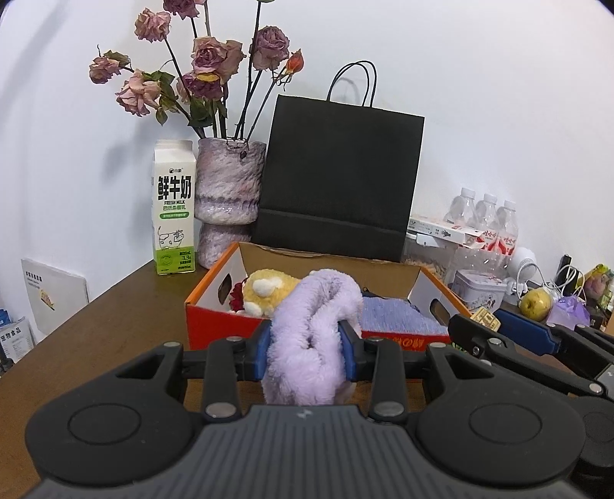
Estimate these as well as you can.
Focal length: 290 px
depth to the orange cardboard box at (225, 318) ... 25.4 cm
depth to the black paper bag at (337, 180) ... 45.4 cm
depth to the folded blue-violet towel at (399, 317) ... 34.2 cm
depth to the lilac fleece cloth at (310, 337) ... 12.7 cm
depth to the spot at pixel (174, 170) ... 41.7 cm
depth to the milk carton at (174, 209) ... 43.9 cm
